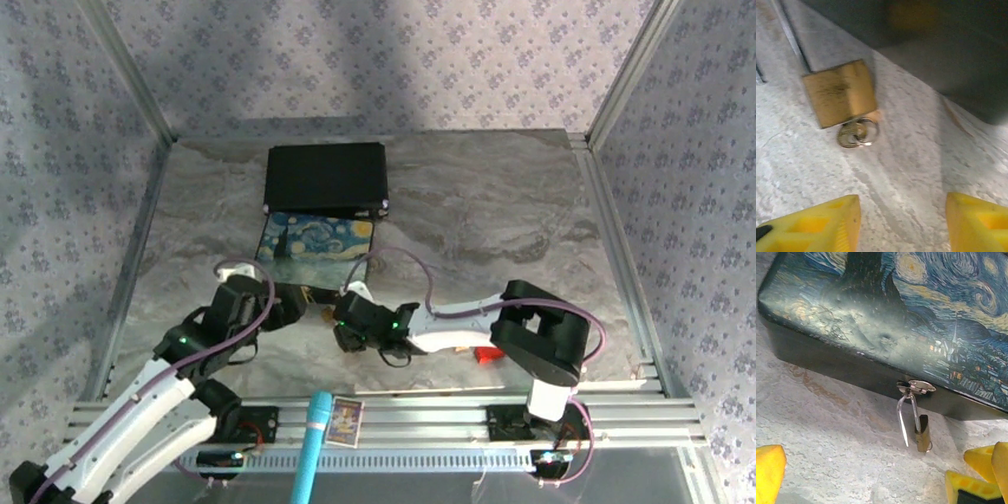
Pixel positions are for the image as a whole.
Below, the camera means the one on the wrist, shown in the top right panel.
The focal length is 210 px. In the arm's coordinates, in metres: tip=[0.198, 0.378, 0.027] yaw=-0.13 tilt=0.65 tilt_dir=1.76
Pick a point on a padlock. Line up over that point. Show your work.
Padlock: pixel (840, 93)
Where the gripper would land: (907, 200)
Error right in the image ≈ -0.025 m
Error up in the image ≈ 0.050 m
Image right, in the arm's axes = (cos(yaw), sin(yaw)) = (cos(-0.13), sin(-0.13)) = (0.992, -0.130)
Image up, in the arm's axes = (-sin(yaw), cos(yaw)) = (0.130, 0.992)
Move = error right · image right + error up · image up = -0.025 · (0.992, -0.130) + 0.050 · (0.130, 0.992) = (-0.018, 0.053) m
New position = tip + move = (0.198, 0.378) + (-0.018, 0.053) = (0.180, 0.431) m
Distance to move = √((-0.018)² + 0.053²) = 0.056 m
Lined up before moving (within 0.02 m)? 0.056 ≥ 0.02, so no
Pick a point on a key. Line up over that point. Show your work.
Key: pixel (854, 135)
Where the gripper would land: (907, 200)
Error right in the image ≈ -0.029 m
Error up in the image ≈ 0.034 m
Image right, in the arm's axes = (cos(yaw), sin(yaw)) = (cos(-0.13), sin(-0.13)) = (0.992, -0.130)
Image up, in the arm's axes = (-sin(yaw), cos(yaw)) = (0.130, 0.992)
Move = error right · image right + error up · image up = -0.029 · (0.992, -0.130) + 0.034 · (0.130, 0.992) = (-0.024, 0.037) m
New position = tip + move = (0.198, 0.378) + (-0.024, 0.037) = (0.174, 0.415) m
Distance to move = √((-0.024)² + 0.037²) = 0.044 m
Lined up before moving (within 0.02 m)? 0.044 ≥ 0.02, so no
